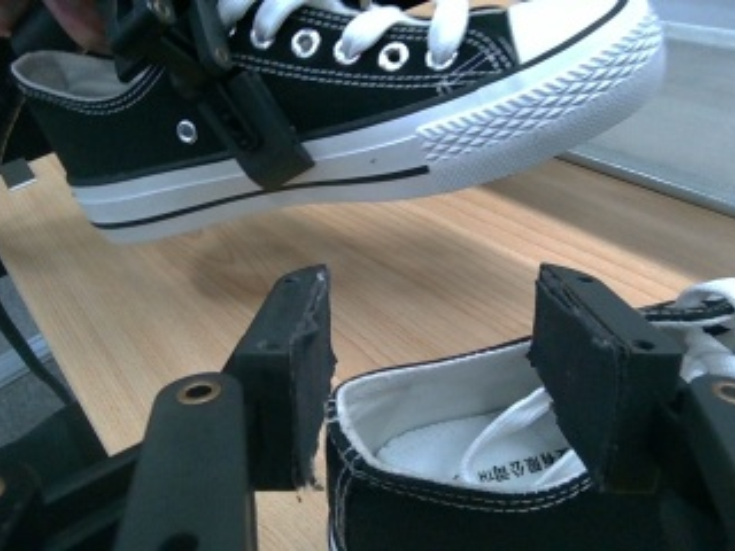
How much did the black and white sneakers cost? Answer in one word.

Unknown

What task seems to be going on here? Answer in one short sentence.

Two grippers seem to be handling a pair of sneakers on a table.

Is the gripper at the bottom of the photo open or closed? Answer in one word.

Open

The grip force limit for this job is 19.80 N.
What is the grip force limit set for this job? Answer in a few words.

19.80 N

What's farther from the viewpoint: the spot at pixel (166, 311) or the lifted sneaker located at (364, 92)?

The spot at pixel (166, 311)

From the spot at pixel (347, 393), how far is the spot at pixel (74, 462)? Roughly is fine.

218 millimetres

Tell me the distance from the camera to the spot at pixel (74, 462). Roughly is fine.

266 millimetres

